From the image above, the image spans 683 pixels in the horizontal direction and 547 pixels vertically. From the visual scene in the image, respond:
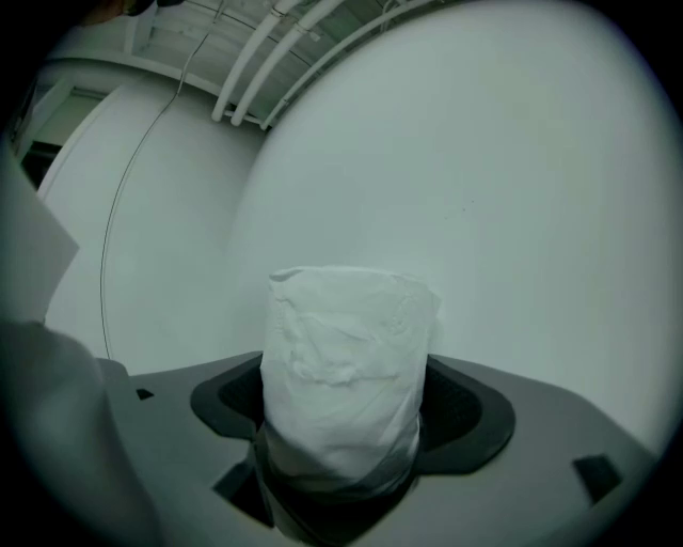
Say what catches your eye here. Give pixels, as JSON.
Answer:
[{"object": "roll", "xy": [347, 353]}]

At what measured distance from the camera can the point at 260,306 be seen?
32.5 cm

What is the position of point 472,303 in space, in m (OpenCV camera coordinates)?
(0.091, 0.023, 0.094)

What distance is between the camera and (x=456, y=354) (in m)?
0.093

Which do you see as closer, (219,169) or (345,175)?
(345,175)

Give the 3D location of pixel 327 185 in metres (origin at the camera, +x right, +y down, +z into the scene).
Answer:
(-0.025, -0.140, 0.244)

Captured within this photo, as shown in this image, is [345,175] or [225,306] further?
[225,306]

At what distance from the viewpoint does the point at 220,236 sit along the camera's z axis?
87.7 centimetres

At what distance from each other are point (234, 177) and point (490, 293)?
4.737 ft

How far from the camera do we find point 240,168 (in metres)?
1.001

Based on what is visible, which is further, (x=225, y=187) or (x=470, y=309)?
(x=225, y=187)

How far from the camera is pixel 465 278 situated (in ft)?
0.329

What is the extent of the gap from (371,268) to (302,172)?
0.302m

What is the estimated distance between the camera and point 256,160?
95.7 centimetres

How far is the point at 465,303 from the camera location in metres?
0.097

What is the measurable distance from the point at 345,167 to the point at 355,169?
0.028 m

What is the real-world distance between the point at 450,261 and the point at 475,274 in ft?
0.068

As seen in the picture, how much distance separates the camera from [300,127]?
0.460 m
